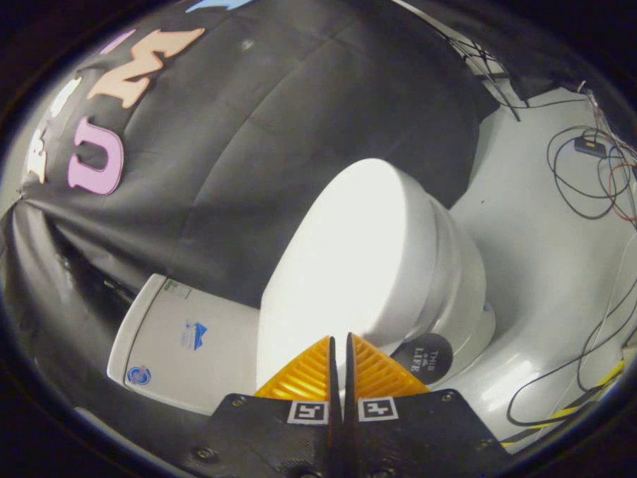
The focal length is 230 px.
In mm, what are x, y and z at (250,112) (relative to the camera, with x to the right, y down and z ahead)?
(-179, -367, 489)

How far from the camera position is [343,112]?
499 millimetres

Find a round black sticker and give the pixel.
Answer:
[429, 357]

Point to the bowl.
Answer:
(457, 284)

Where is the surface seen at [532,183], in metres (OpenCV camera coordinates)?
(0.569, -0.188, 0.409)

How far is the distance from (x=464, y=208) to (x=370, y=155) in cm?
35.3

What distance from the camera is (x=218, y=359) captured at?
14.30 inches

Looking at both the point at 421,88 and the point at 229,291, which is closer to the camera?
the point at 421,88

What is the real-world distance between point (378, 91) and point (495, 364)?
30.35 inches

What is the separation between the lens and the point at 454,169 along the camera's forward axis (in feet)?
1.997

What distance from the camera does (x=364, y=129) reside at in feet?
1.728

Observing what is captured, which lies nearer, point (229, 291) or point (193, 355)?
point (193, 355)

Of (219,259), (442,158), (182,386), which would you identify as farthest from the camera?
(219,259)

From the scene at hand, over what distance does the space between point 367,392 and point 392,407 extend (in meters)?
0.020

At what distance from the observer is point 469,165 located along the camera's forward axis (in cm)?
62.2

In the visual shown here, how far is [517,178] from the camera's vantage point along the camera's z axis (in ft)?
1.519

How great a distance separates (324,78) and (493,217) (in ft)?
2.010

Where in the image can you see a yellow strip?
(590,397)

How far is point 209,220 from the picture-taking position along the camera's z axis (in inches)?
25.98

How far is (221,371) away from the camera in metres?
0.341
